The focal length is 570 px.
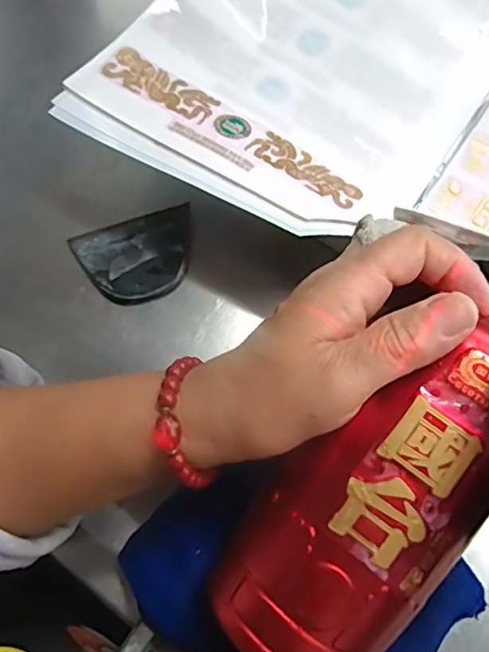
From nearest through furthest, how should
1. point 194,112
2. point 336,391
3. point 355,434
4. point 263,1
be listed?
point 336,391 → point 355,434 → point 194,112 → point 263,1

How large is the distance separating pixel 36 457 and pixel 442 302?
17.7 centimetres

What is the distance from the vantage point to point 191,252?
0.39m

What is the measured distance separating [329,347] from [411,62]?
0.845 feet

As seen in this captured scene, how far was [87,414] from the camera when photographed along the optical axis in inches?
9.25

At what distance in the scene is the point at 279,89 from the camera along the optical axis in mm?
363

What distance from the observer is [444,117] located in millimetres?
359

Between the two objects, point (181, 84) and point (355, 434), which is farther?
point (181, 84)

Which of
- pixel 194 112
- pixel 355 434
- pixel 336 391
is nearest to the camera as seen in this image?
pixel 336 391

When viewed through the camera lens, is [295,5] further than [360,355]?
Yes

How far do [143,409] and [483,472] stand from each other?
0.440ft

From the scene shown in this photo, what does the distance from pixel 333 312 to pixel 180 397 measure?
0.07 metres

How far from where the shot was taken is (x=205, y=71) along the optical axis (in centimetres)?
35.8

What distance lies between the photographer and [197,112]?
338 millimetres

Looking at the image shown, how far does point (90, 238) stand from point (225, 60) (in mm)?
146

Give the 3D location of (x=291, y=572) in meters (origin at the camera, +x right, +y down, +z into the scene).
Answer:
(0.019, 0.097, 0.224)

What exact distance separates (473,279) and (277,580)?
144 mm

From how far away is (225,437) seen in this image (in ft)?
0.71

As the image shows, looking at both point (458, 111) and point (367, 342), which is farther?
point (458, 111)

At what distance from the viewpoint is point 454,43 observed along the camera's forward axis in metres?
0.38

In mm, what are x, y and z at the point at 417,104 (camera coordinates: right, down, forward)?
(111, -142, 362)

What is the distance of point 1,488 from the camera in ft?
0.81

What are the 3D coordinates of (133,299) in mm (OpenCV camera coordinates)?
(-73, -17, 371)
